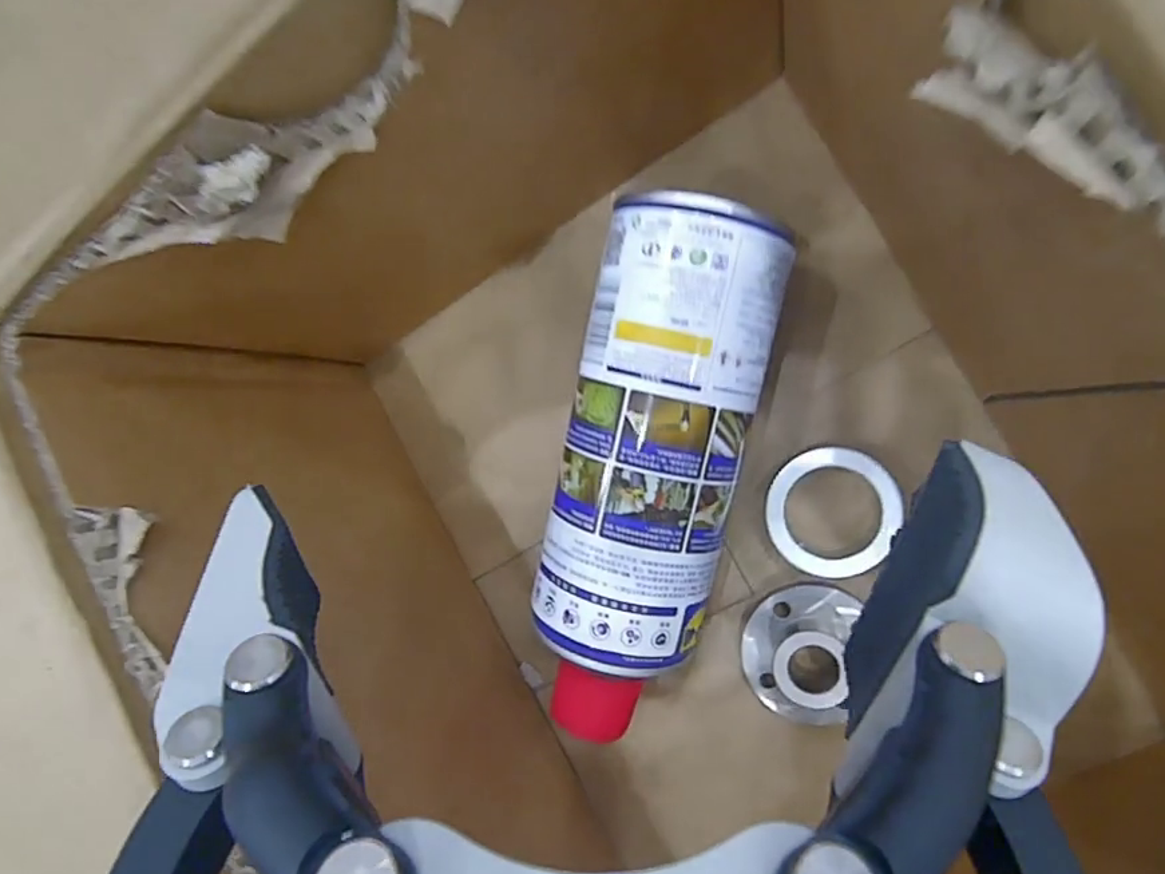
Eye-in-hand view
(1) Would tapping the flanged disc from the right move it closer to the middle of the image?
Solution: yes
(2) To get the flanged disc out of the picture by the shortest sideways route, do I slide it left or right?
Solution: right
